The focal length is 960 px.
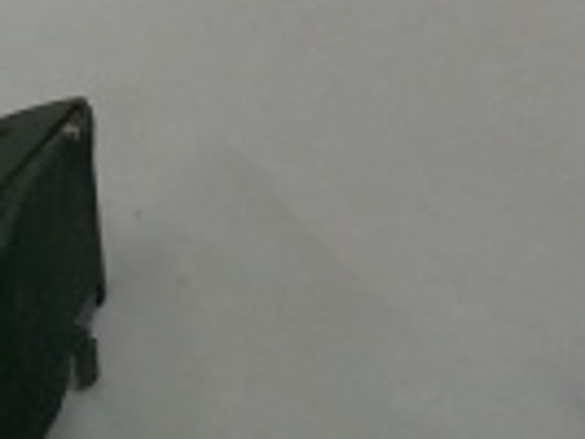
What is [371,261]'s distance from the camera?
120 millimetres

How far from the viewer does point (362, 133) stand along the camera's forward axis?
0.12 metres

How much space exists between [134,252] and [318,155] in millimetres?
27

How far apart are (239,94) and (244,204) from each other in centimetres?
1.5

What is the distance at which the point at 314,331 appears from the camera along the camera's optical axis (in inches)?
4.51

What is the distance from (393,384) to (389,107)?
1.41 inches

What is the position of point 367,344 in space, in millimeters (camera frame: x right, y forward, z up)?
(9, 114, -14)

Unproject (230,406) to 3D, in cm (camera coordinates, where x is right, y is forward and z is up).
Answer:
(-0.7, 11.2, -2.1)

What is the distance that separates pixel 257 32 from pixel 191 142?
0.02 m

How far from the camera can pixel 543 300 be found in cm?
11.4

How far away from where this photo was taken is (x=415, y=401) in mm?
112

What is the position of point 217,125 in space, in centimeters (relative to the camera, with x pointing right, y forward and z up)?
(-1.0, 12.7, 1.3)

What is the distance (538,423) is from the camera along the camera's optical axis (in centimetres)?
11.0

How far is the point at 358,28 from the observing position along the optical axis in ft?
0.42

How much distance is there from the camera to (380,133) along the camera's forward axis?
123 millimetres

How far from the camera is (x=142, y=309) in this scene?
110 mm
